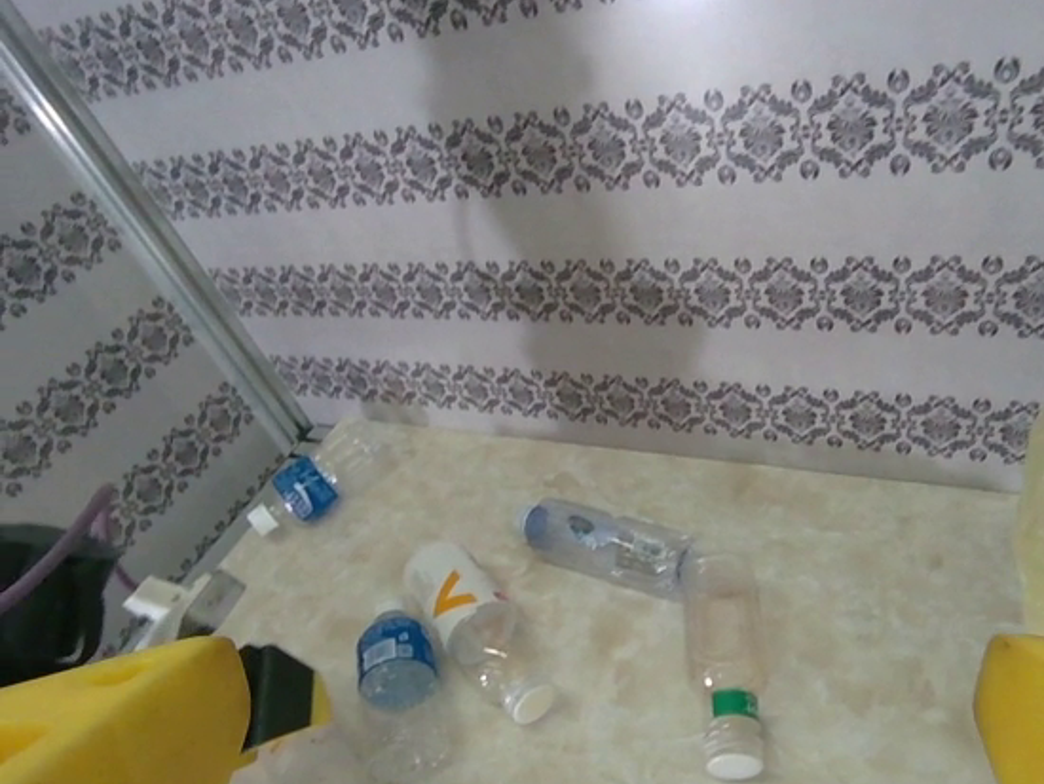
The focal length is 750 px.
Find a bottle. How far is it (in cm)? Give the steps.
Location: (475, 616)
Edges: (447, 654), (515, 612)
Size in the image = sqrt((515 - 447)^2 + (654 - 612)^2) = 80 px
Real size: about 6.4 cm
Distance from the camera = focal length * real size / size in the image = 750 * 6.4 / 80 = 60.0 cm
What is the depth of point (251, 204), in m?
0.763
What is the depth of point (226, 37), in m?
0.627
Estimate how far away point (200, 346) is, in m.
0.907
